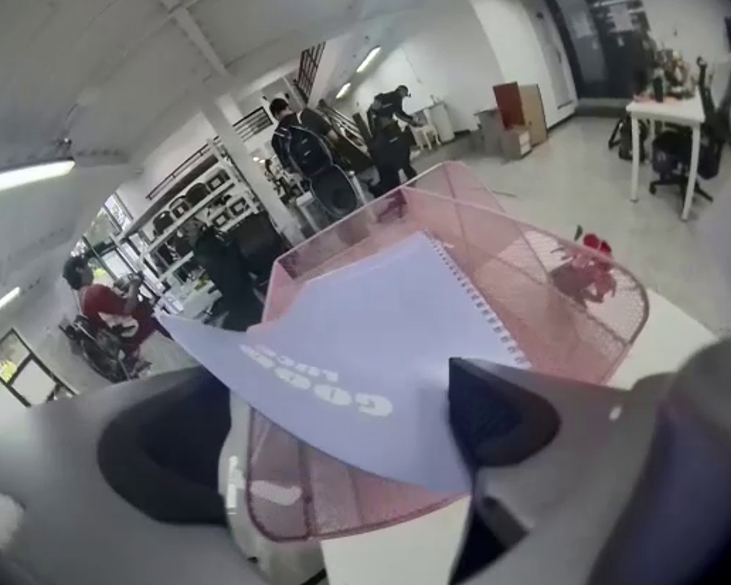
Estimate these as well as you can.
Operator: Say the depth of the spot at pixel 259,233.
(A) 3.8 m
(B) 8.2 m
(C) 1.8 m
Robot: (C)
Operator: Where along the depth axis is the spot at pixel 390,184, counting from the camera?
(A) 1.0 m
(B) 4.5 m
(C) 2.2 m
Robot: (C)
Operator: The spot at pixel 432,101 — depth?
(A) 15.1 m
(B) 3.1 m
(C) 6.9 m
(D) 1.4 m
Robot: (B)
Operator: Looking at this photo, is the spot at pixel 407,67 farther from the camera than the spot at pixel 505,94?
(A) No
(B) Yes
Robot: (B)
Operator: Checking: how far is the spot at pixel 505,94 from the spot at pixel 407,67?
(A) 3.6 m
(B) 2.2 m
Robot: (B)
